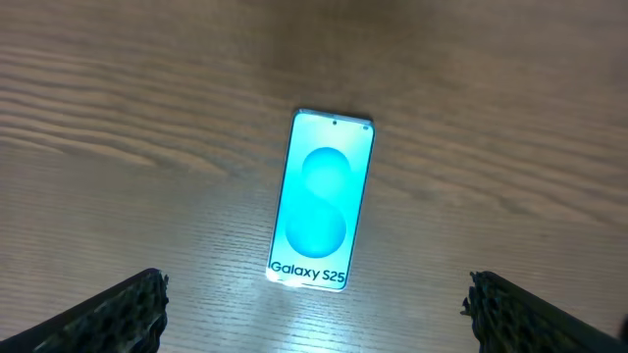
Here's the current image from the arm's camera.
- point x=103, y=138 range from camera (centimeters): 26
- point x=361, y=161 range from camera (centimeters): 27
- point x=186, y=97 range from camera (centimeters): 26
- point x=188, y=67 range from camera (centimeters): 26
